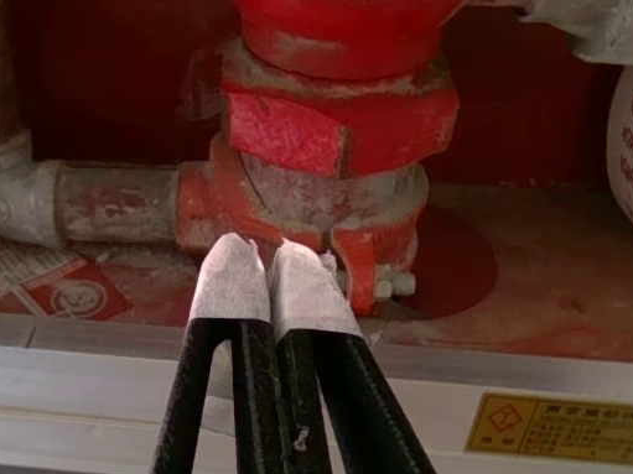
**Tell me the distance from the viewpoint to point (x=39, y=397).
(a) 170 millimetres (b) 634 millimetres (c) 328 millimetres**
c

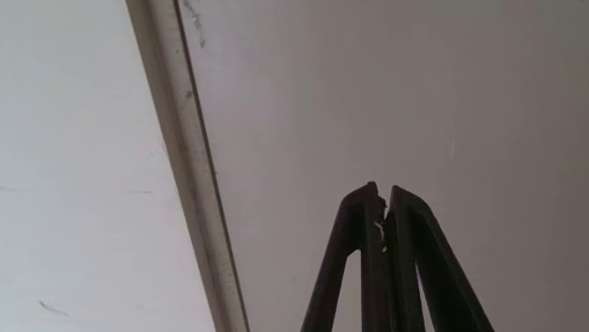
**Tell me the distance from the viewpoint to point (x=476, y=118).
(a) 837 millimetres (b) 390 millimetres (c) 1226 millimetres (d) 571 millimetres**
d

